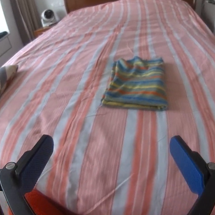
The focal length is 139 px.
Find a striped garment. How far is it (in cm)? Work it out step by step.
Pixel: (135, 84)
Edge pixels: (110, 81), (165, 84)
Apparent span = √((165 - 110)² + (84 - 81)²) = 55 px
Real span ≈ 18.6 cm
Depth = focal length × real span / apparent span = 139 × 18.6 / 55 = 47.0 cm
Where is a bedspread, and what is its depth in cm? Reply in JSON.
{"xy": [191, 74], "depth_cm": 46.5}
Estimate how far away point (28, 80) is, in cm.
54.0
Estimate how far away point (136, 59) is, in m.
0.56
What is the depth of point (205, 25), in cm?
102.9
